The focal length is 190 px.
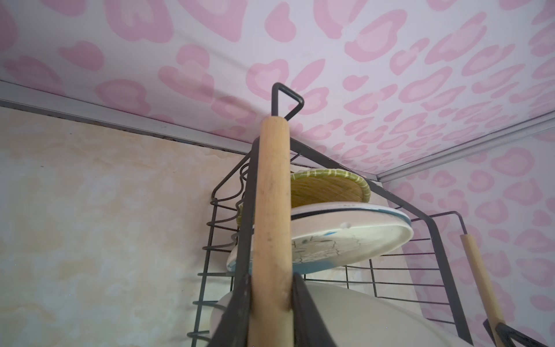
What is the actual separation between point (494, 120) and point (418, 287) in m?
0.50

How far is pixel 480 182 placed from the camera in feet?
1.81

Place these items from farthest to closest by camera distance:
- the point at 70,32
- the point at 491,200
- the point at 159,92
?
the point at 491,200, the point at 159,92, the point at 70,32

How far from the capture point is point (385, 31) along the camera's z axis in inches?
8.72

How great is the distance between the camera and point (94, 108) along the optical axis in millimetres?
237

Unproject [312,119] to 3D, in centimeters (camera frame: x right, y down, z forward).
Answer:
(7.8, -9.1, 35.3)

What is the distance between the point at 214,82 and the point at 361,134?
0.33 m

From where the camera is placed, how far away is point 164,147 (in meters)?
0.27

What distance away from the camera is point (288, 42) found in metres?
0.21

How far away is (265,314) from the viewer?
0.243ft

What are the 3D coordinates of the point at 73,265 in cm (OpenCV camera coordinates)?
(-18.2, 8.0, 18.0)

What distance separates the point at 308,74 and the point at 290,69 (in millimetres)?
27

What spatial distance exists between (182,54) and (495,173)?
792 mm

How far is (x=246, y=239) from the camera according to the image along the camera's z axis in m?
0.13

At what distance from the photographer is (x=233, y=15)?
0.599 ft

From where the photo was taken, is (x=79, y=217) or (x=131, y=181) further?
(x=131, y=181)

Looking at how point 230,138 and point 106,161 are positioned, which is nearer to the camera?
point 106,161
